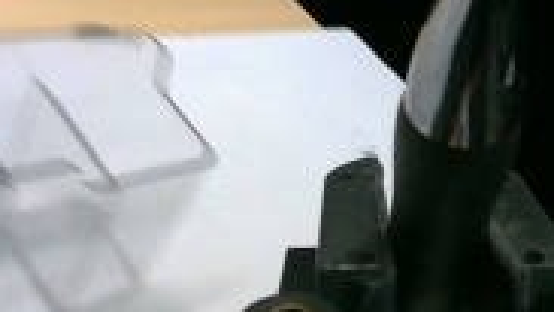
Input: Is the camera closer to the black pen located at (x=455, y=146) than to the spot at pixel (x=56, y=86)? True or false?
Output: True
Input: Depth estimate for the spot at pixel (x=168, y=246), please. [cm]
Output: It's 33.7 cm away.
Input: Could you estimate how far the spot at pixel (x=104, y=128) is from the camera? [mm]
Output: Depth: 273 mm.
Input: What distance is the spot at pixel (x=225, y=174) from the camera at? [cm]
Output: Estimated at 39.8 cm.
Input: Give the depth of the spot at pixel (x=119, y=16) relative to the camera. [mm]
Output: Somewhere near 511 mm.
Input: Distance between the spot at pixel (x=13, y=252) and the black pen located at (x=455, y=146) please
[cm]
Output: Straight line: 18.8 cm.
